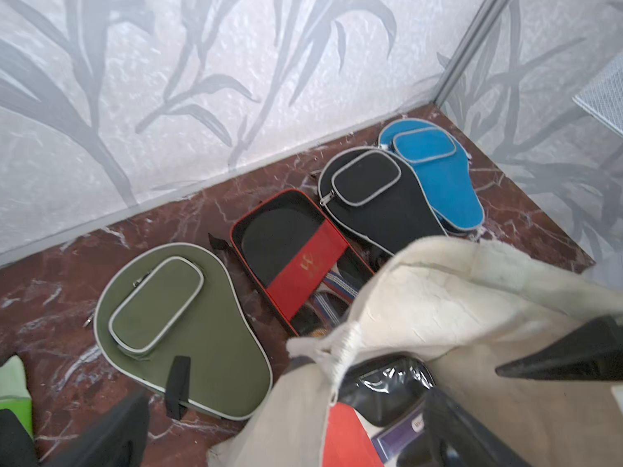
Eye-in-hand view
Query: If you want to line up with the olive-green paddle-shaped cloth case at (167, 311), is it a left or a right move? Reply in plain English.
Result: Relative to my fingers, the olive-green paddle-shaped cloth case is on my left.
Query: Advance the TCP 22in along its approach direction: would it remain short of the olive-green paddle-shaped cloth case? Answer yes or no.
Result: no
Query: How far does the hand need to go straight ahead to be even with the canvas bag at (464, 303)? Answer in inches. Round it. Reply in plain English.
Result: For the fingertips to be even with the canvas bag at (464, 303), the arm must advance 5in.
